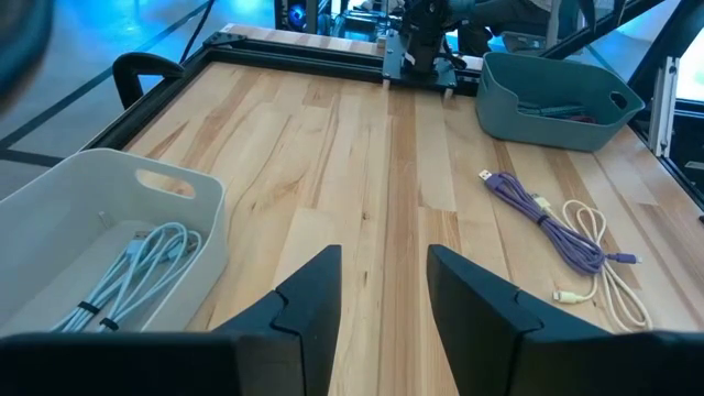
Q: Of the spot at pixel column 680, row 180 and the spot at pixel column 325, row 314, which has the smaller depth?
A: the spot at pixel column 325, row 314
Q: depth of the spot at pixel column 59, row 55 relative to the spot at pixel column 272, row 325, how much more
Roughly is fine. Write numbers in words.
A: two thousand five hundred millimetres
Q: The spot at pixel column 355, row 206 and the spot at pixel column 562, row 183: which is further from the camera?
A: the spot at pixel column 562, row 183
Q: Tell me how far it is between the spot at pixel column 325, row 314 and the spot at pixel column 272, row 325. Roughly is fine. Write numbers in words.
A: eighteen millimetres
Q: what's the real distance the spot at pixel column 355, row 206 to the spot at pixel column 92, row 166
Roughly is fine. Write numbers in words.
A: two hundred forty-eight millimetres
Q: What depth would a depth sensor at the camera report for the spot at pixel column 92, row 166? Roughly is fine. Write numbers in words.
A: three hundred three millimetres
